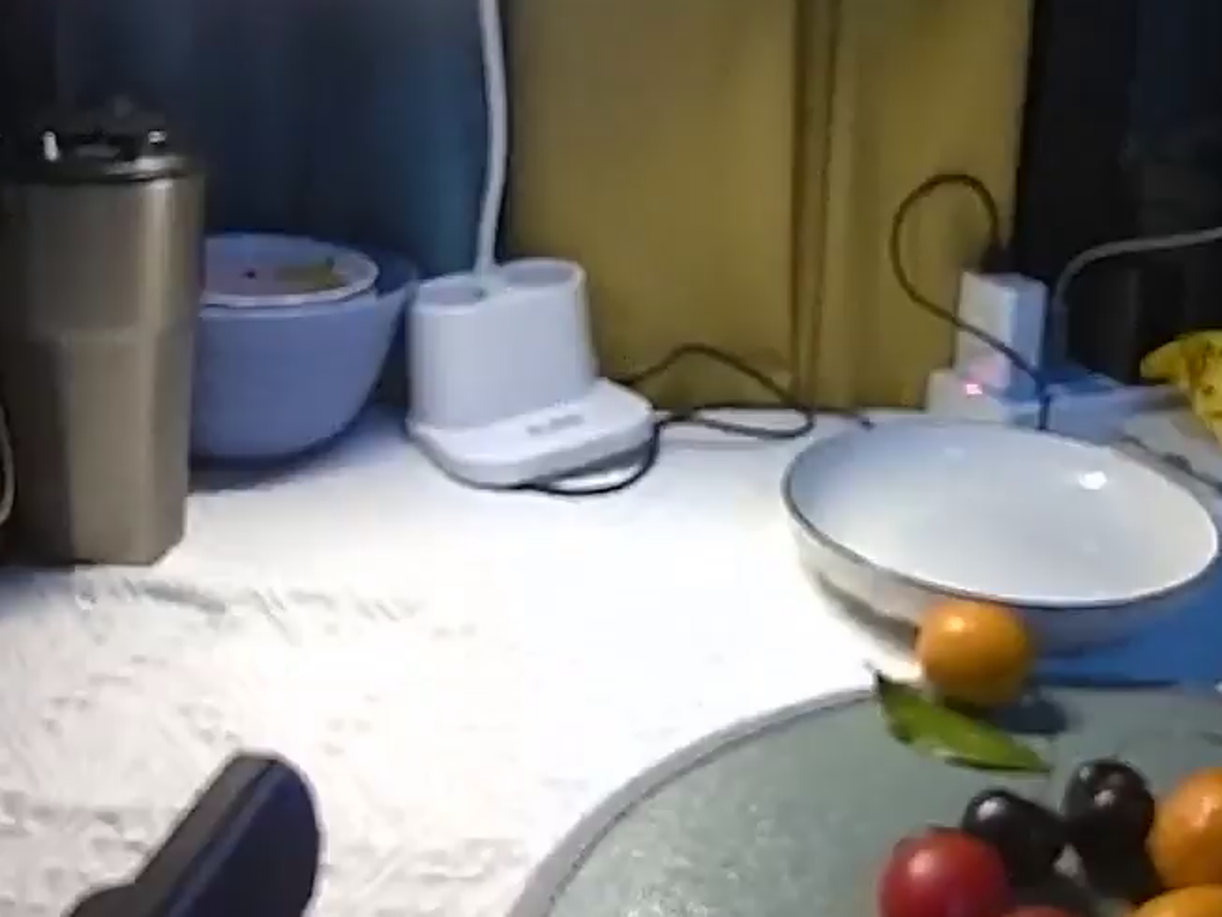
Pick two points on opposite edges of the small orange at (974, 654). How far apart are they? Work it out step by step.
Actual size ≈ 3.7 cm
Edges: (917, 654), (1033, 654)
Size in pixels = 1033 - 917 = 116 px
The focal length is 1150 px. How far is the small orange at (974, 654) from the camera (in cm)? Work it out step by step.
Distance = focal length × actual size / size in pixels = 1150 × 3.7 / 116 = 36.7 cm
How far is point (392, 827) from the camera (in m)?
0.282
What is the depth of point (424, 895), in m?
0.260
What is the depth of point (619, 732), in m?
0.337
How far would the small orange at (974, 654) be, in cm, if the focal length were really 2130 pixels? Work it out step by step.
Distance = focal length × actual size / size in pixels = 2130 × 3.7 / 116 = 67.9 cm
